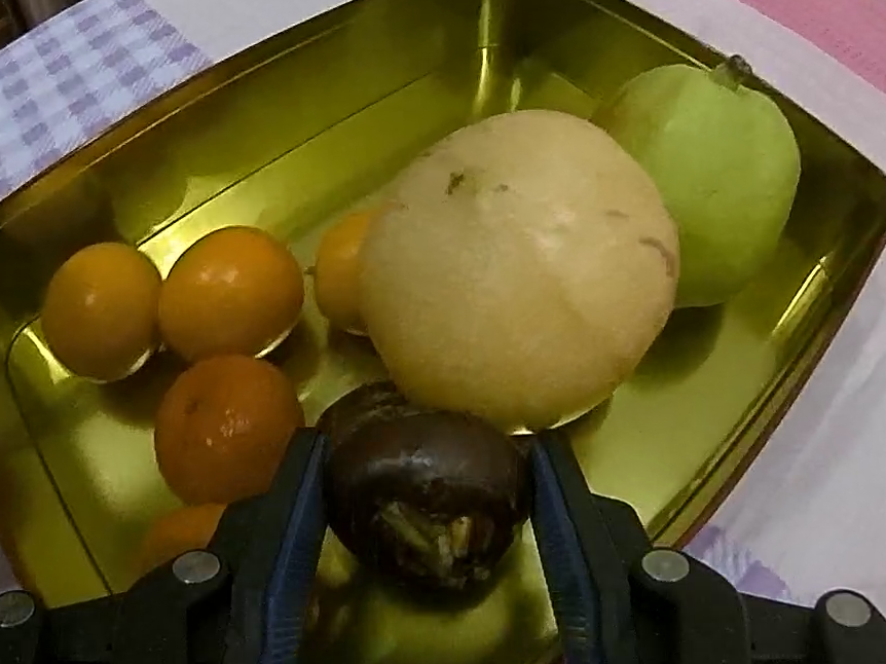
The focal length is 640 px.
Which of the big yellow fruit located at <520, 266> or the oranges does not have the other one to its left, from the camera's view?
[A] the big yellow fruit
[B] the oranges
[B] the oranges
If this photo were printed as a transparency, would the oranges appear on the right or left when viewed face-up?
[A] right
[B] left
[B] left
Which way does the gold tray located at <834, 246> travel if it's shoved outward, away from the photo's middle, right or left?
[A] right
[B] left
[A] right
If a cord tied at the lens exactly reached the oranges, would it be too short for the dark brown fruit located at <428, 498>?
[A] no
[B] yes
[A] no
